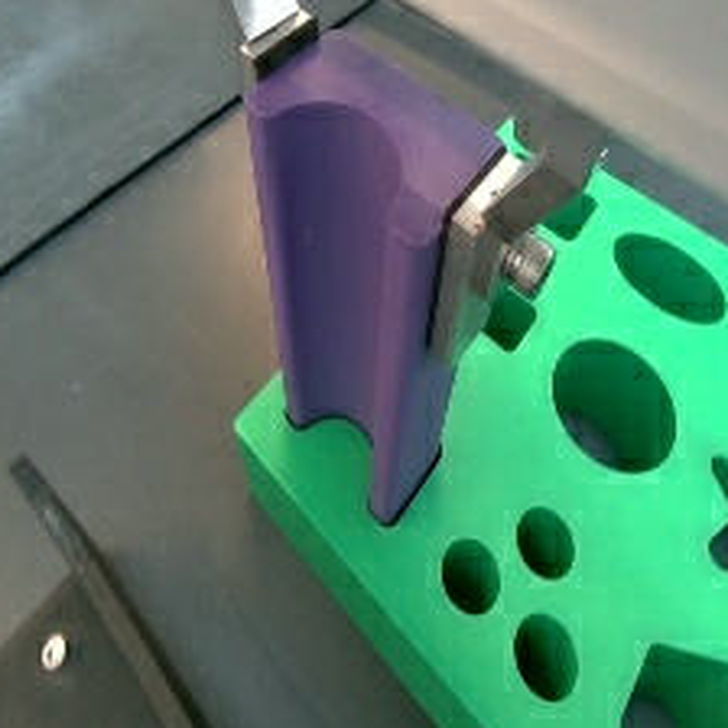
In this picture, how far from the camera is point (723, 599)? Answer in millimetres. 195 millimetres
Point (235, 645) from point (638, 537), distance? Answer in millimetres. 174 millimetres
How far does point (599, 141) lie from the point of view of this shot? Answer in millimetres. 87 millimetres
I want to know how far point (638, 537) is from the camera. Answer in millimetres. 204 millimetres
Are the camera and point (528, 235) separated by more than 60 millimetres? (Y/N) Y
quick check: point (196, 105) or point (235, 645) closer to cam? point (235, 645)
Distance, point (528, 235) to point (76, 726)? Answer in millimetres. 228 millimetres
